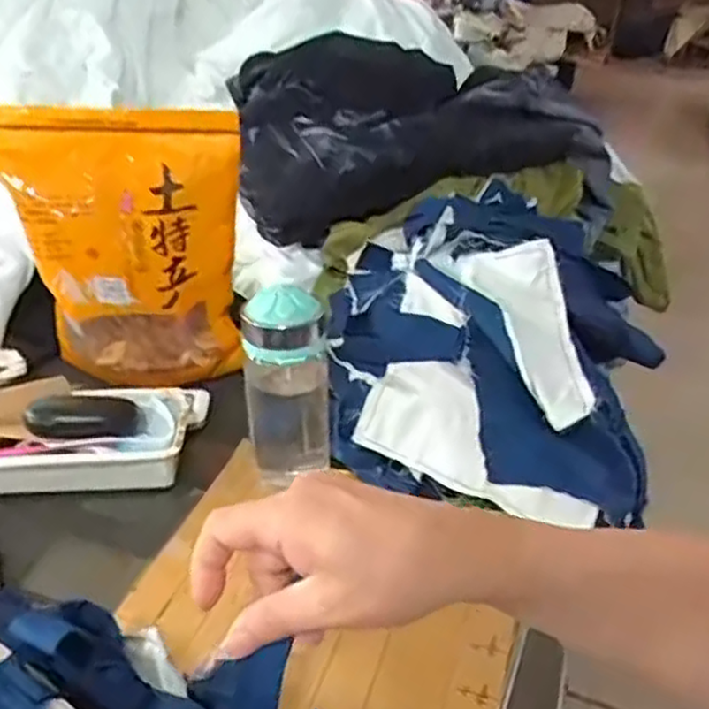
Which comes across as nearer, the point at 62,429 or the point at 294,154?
the point at 62,429

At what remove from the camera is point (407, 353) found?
0.614 metres

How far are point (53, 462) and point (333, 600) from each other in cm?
37.7

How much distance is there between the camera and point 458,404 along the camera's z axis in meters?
0.571

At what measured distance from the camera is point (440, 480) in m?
0.549

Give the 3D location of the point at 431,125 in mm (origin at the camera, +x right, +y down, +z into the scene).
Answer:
(92, -274, 847)

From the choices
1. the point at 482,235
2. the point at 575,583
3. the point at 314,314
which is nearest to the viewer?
the point at 575,583

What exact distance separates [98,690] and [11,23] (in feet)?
2.920

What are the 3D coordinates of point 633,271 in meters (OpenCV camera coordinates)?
(0.455, -0.135, 1.156)

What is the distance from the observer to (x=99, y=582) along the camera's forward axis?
1.777ft

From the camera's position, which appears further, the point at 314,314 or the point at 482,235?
the point at 482,235

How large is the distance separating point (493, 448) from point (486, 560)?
24.7cm

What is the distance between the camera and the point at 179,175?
604 millimetres

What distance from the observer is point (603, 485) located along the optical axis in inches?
23.25

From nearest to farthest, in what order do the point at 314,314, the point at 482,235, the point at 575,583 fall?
the point at 575,583 → the point at 314,314 → the point at 482,235

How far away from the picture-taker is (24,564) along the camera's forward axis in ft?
1.779

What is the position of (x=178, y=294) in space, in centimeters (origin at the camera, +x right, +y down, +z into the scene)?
(-16.6, -5.6, 66.6)

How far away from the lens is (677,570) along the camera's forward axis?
0.349 meters

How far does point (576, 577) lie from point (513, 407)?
26.1 cm

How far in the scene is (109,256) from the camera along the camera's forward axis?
0.635 metres

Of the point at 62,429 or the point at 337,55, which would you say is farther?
the point at 337,55

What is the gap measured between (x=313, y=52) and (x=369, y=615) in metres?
0.833

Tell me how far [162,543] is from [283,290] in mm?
228
